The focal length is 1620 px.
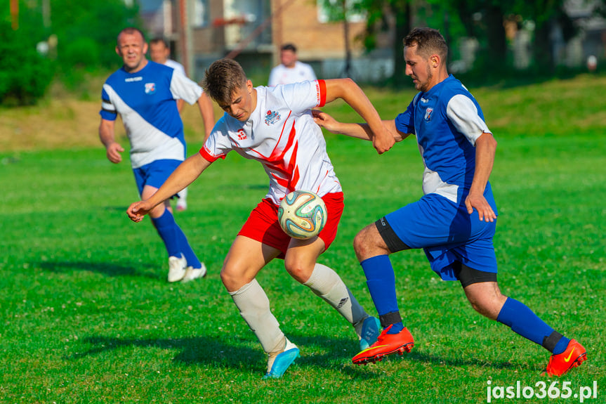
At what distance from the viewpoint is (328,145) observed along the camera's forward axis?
5916 cm

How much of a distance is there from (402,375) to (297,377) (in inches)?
27.2

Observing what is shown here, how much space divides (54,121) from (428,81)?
191 ft

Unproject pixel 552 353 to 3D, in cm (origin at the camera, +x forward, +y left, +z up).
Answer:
(991, -152, -93)

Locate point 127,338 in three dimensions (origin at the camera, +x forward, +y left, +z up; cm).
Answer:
(1276, 138, -107)

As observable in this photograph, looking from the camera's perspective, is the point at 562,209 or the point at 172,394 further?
the point at 562,209

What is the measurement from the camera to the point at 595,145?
155ft

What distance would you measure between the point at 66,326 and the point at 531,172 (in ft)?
78.8

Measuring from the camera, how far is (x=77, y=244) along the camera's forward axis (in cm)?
2211

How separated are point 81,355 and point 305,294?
12.7 feet

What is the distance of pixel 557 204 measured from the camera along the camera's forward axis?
2583 cm

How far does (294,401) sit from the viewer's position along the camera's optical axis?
9562 mm

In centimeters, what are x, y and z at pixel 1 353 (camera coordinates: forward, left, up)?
(1214, 226, -114)

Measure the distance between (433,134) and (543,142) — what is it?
4254 cm

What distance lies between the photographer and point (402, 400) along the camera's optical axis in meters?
9.37

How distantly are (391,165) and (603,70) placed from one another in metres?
31.4

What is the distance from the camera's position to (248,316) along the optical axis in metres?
10.5

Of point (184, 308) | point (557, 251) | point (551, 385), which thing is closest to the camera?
point (551, 385)

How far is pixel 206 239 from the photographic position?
21828 millimetres

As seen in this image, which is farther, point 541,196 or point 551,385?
point 541,196

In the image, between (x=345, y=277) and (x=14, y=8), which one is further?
(x=14, y=8)

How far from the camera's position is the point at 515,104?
65.6 meters

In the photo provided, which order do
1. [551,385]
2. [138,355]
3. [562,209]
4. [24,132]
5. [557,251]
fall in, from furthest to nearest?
1. [24,132]
2. [562,209]
3. [557,251]
4. [138,355]
5. [551,385]
